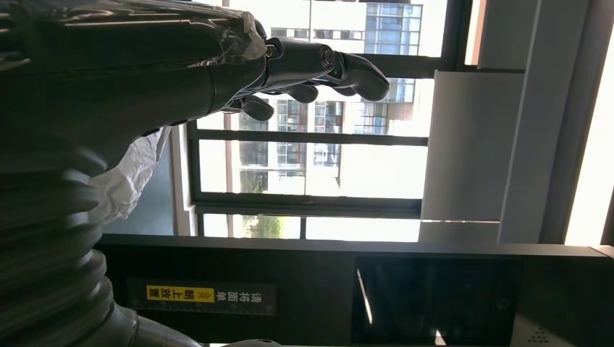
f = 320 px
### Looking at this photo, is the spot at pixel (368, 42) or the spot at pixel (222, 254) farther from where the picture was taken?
The spot at pixel (368, 42) is the farther one.

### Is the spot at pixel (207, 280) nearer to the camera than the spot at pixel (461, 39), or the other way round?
The spot at pixel (207, 280) is closer to the camera.

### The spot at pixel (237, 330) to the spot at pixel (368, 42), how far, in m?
My estimate is 1.911 m.

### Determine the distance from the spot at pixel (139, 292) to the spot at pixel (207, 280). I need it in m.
It comes to 0.091 m.

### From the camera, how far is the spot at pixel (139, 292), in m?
0.398 m from the camera.

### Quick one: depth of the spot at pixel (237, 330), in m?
Maybe 0.404 m.

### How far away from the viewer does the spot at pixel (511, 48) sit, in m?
Close to 1.735 m.

